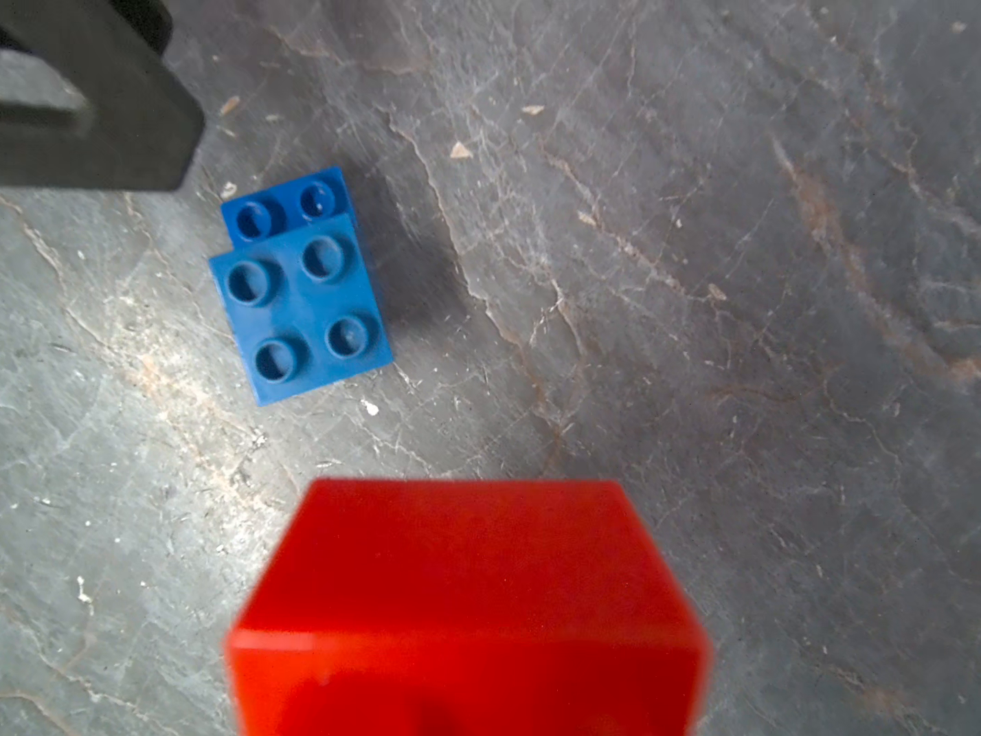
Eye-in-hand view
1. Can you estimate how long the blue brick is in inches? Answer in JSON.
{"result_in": 1.8}
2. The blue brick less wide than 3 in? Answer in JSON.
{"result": true}
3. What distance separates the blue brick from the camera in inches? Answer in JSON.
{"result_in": 4.1}
